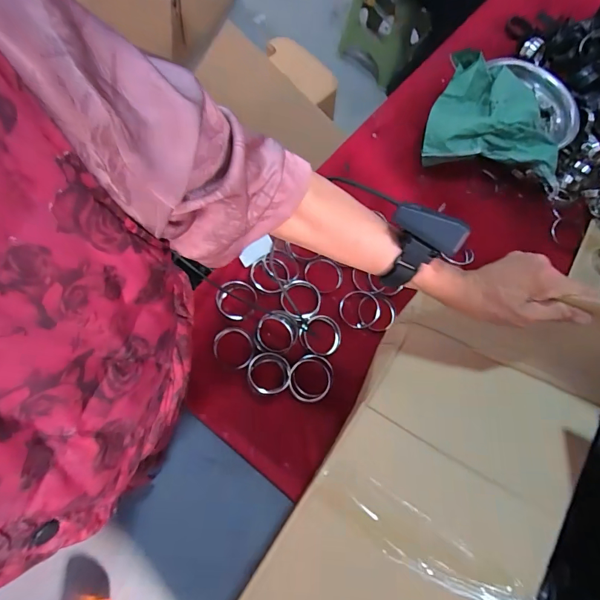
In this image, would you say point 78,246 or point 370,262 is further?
point 370,262

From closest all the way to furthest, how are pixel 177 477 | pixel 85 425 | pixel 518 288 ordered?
pixel 85 425 → pixel 518 288 → pixel 177 477

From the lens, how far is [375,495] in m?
0.435

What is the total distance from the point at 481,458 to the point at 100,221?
444 mm

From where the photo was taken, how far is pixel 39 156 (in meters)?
0.162

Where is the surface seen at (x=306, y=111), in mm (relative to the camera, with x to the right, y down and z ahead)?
(19, -567, 1187)

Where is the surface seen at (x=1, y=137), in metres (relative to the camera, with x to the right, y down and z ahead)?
(-0.115, -0.063, 0.152)

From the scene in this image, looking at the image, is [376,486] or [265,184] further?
[376,486]

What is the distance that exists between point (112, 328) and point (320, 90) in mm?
1239

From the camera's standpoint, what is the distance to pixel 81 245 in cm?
18.6

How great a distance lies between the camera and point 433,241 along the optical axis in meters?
0.385

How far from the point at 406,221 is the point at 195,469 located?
0.509 m

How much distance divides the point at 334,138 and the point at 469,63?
45.7 cm

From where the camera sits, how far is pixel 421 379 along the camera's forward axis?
0.491 meters

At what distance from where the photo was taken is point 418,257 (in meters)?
0.394

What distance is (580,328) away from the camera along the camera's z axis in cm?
41.7

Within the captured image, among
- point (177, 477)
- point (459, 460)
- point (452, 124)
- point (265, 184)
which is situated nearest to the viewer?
point (265, 184)

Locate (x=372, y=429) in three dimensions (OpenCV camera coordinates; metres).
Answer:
(0.087, 0.154, 0.471)

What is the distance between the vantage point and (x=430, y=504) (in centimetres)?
42.4

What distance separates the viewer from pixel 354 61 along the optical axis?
1958mm

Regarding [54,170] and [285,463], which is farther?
[285,463]

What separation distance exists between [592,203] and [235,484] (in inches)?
36.81

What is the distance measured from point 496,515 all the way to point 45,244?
462mm
